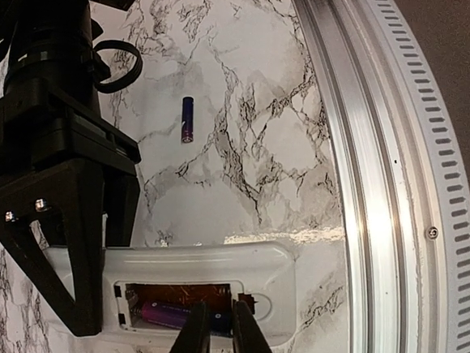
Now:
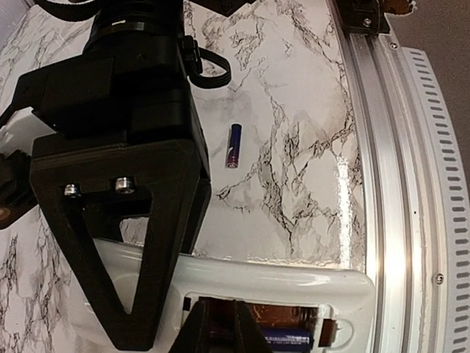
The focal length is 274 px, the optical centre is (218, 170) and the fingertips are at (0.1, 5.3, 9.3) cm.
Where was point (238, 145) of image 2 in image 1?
[191, 119]
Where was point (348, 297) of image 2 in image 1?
[260, 270]
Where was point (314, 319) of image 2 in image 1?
[230, 294]
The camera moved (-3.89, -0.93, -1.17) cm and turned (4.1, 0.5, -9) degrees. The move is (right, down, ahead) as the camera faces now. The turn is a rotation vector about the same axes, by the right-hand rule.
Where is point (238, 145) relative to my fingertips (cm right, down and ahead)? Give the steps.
In image 1: (191, 119)
Lens distortion: small
Without the rotation = (191, 119) rotated by (-4.1, -0.5, 9) degrees = (196, 135)
Shift in x = 196 - 238 = -42 px
Pixels from centre = 196 - 218 = -22 px
Depth = (focal length * move right - pixels from centre * move ahead) / shift = (274 * (-3.89) - (-22) * (-1.17)) / (-42) = (-1065.86 - 25.74) / (-42) = -1091.6 / (-42) = 26.0 cm
Right of the camera = (x - centre x) * depth / focal length = (238 - 218) * 26.0 / 274 = 1.9 cm
Down from the camera = (y - centre y) * depth / focal length = (145 - 170) * 26.0 / 274 = -2.4 cm
Offset = (right, down, depth) - fingertips = (1.9, -2.4, 26.0) - (0.1, 5.3, 9.3) = (1.8, -7.7, 16.7) cm
If I closed now, would that point be between the fingertips? no
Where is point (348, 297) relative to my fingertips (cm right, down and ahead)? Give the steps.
In image 1: (260, 270)
Lens distortion: too large to triangulate
Depth by eye: about 8.8 cm
Right of the camera: about 4.9 cm
Down from the camera: about 4.8 cm
Offset = (right, down, depth) - fingertips = (4.9, 4.8, 8.8) - (0.1, 5.3, 9.3) = (4.8, -0.5, -0.5) cm
If I closed now, would that point be between the fingertips? maybe
